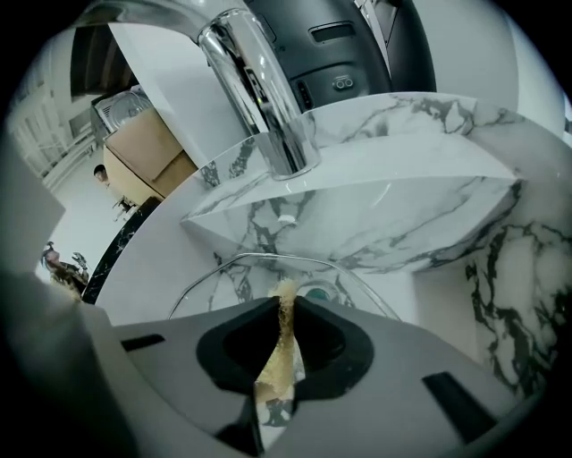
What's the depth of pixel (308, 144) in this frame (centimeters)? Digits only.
9.6
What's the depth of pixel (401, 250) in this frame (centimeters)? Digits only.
10.0
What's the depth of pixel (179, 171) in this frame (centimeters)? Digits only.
45.4
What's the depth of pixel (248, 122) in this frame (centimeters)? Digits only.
8.6
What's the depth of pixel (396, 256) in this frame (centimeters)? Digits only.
10.9
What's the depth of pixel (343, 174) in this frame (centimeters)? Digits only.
8.1
